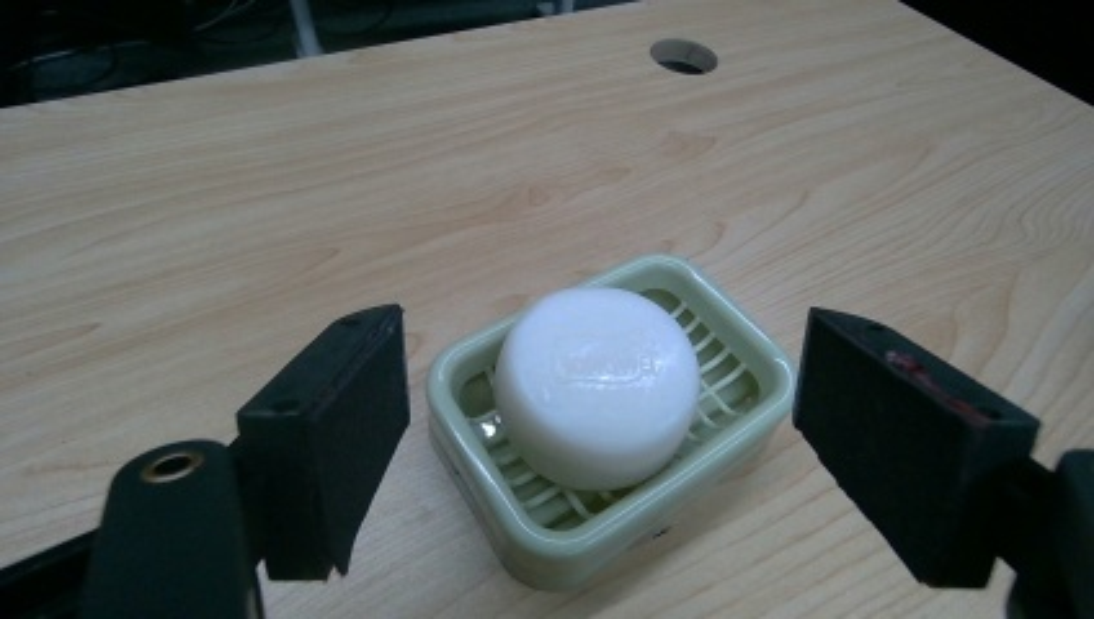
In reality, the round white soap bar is 6cm wide.
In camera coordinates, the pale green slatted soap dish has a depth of 18cm.
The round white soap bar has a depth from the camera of 17cm.
